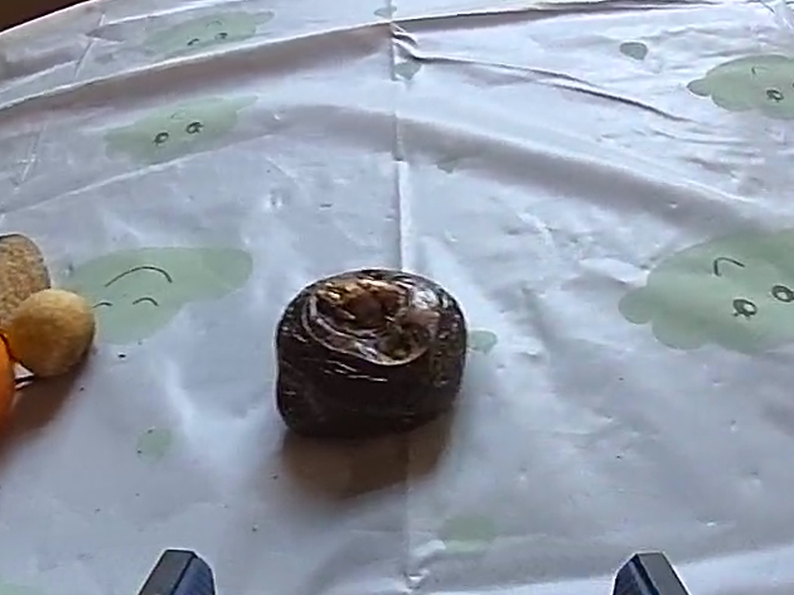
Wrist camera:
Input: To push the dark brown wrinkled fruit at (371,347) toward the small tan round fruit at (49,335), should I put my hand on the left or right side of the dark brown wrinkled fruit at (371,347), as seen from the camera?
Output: right
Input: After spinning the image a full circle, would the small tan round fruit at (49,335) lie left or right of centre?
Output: left
